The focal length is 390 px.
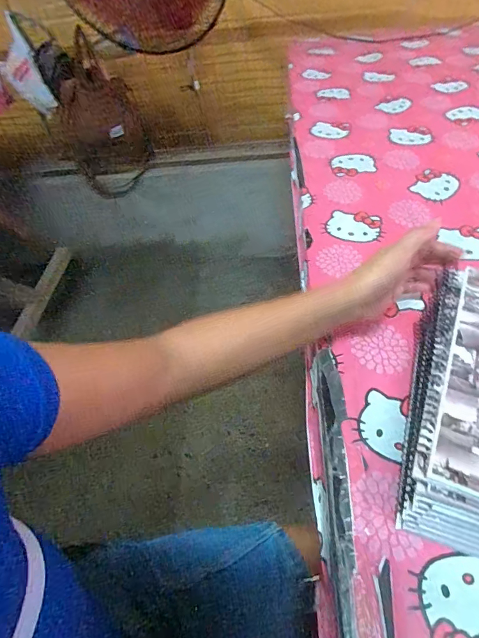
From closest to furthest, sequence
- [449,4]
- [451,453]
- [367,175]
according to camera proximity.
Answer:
[451,453], [367,175], [449,4]

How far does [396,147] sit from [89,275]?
1.416 metres

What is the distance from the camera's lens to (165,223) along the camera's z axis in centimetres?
167.5

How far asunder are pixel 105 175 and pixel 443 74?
123.9 cm

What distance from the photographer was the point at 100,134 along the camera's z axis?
5.025 ft

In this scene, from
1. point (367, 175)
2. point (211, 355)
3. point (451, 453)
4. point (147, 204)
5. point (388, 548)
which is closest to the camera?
point (451, 453)

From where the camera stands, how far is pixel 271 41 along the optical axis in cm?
132.7

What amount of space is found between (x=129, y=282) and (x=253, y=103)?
2.989ft

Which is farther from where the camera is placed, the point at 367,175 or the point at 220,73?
the point at 220,73

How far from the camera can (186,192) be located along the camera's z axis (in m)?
1.589

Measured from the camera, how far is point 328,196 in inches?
24.66

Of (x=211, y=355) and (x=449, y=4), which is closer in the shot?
(x=211, y=355)

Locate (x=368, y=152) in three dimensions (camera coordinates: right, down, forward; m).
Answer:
(0.238, -0.308, 0.712)

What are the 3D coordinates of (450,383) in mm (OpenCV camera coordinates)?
(148, 45, 269)

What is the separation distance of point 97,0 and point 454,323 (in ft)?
4.198

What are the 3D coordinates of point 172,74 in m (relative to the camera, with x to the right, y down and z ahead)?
(-0.246, -0.905, 1.452)

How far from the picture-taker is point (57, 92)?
1.409 metres

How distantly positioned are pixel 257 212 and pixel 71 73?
2.668ft

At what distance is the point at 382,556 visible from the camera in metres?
0.302

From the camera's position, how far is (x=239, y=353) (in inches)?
15.57

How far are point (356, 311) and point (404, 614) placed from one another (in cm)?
24.5

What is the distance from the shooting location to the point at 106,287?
1.783 meters

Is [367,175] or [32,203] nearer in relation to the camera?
[367,175]
